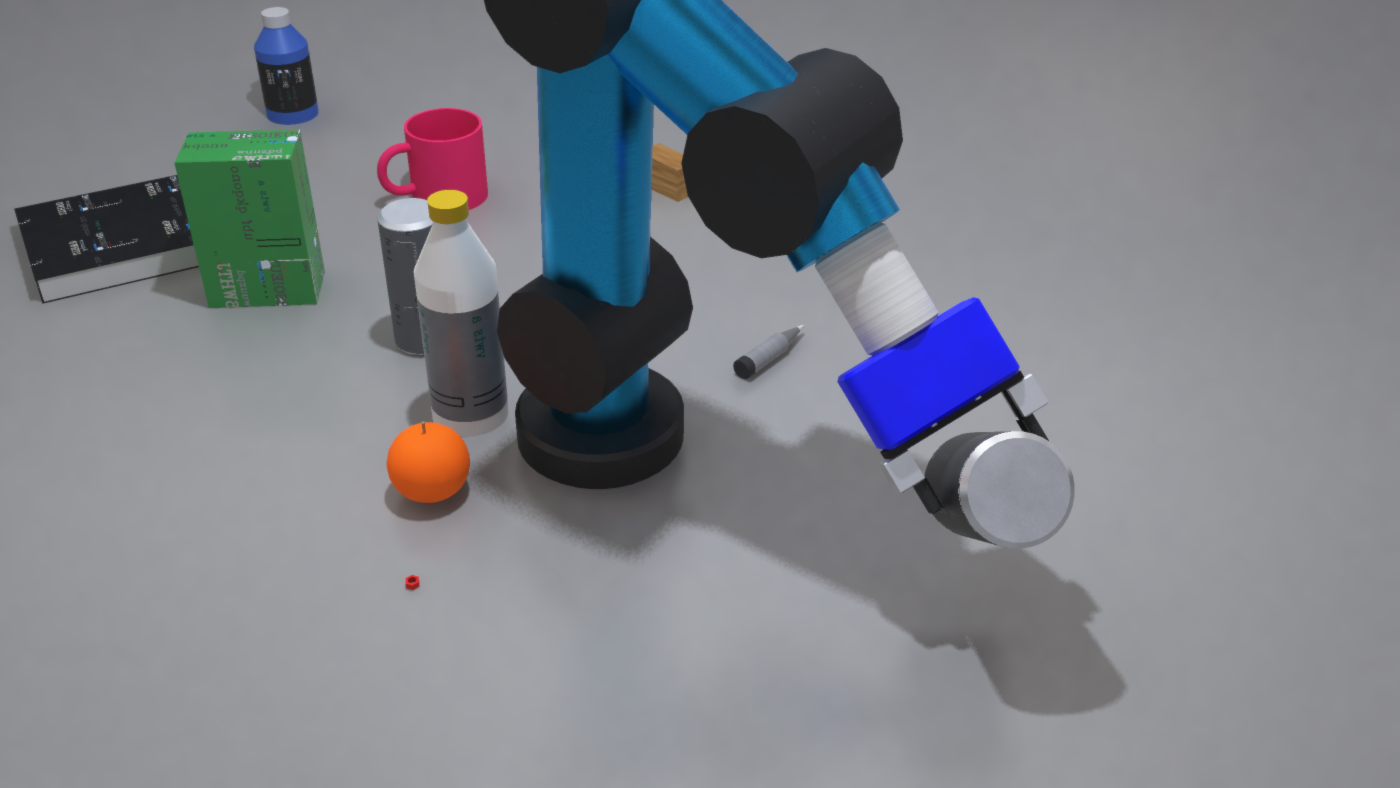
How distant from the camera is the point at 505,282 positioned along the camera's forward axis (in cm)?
133.4

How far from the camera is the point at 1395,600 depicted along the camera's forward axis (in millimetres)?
1003

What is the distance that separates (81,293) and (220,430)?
0.277 meters

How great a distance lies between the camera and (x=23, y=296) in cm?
130.3

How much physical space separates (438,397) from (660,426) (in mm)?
185

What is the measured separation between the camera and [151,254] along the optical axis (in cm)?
131.9

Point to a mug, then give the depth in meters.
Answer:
(441, 157), 1.401 meters

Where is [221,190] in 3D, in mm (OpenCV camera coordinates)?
(-421, -179, 1220)

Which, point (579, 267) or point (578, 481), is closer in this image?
point (579, 267)

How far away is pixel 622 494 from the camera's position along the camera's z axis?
1086mm

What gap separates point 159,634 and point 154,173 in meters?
0.710

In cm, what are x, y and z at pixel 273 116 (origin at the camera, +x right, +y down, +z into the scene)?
(-49.2, -32.0, 159.9)

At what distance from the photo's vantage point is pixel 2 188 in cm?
147.1

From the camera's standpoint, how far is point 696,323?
4.202 feet

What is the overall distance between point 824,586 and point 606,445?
0.671 feet

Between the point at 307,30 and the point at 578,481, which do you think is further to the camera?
the point at 307,30

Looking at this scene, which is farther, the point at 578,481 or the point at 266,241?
the point at 266,241

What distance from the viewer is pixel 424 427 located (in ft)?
3.435

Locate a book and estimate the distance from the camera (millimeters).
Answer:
(107, 238), 1340 millimeters
